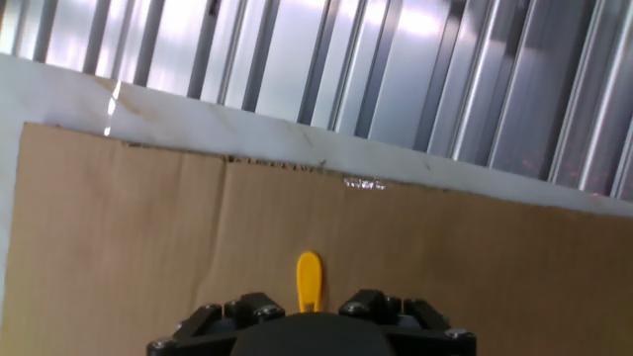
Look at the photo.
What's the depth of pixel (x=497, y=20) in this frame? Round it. 29 cm
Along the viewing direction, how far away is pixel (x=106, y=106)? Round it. 32 cm
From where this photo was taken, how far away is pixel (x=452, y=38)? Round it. 29 cm
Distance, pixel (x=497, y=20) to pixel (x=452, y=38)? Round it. 3 cm
